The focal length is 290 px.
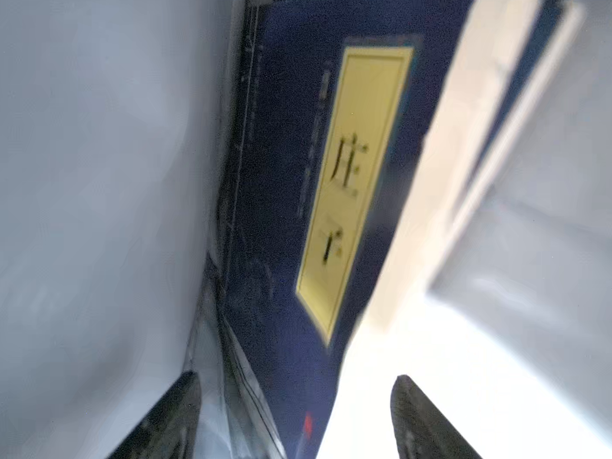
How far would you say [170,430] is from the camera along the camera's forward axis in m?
0.069

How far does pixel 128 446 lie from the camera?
63 millimetres

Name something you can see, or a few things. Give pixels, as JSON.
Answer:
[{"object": "yellow label", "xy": [340, 211]}]

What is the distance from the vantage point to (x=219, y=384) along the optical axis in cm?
19.2

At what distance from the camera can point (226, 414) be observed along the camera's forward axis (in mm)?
188

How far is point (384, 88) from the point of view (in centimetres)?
8.8

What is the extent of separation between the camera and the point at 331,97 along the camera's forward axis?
107 millimetres

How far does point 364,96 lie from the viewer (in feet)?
0.309

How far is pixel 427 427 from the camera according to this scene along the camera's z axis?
0.071 metres
